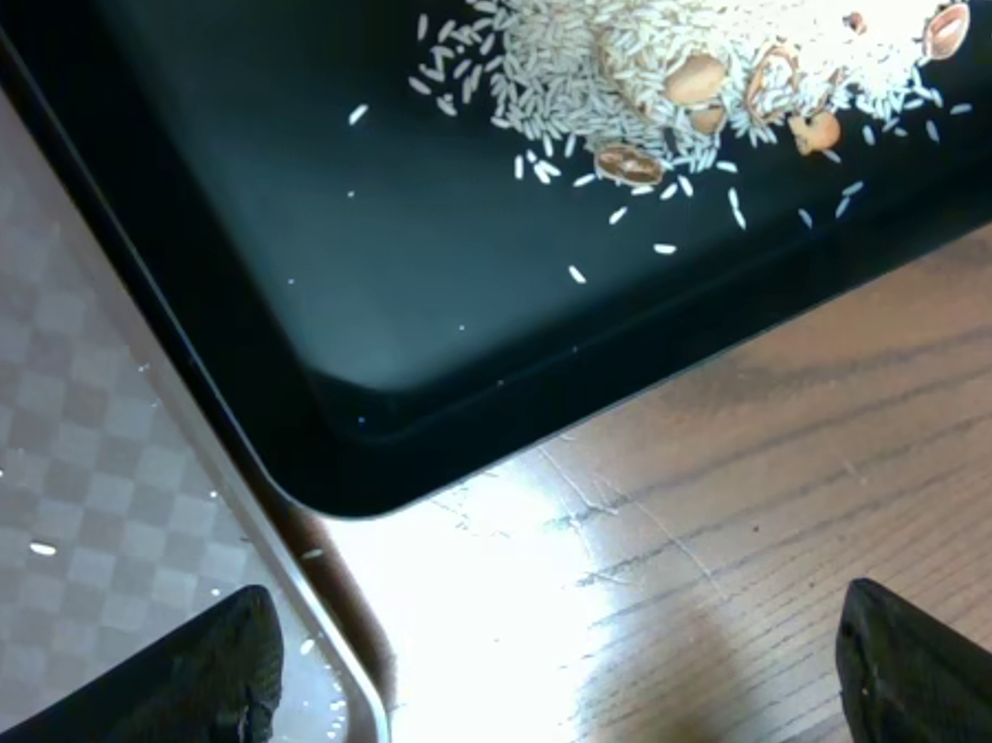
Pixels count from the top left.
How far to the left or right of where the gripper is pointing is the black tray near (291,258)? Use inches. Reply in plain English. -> Something like 3.0 inches to the left.
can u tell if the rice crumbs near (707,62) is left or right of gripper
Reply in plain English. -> Right, judging by the image.
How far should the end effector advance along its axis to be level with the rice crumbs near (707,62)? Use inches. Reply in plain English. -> Close to 6.0 inches.
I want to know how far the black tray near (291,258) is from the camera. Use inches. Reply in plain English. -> Roughly 8.2 inches from the viewpoint.
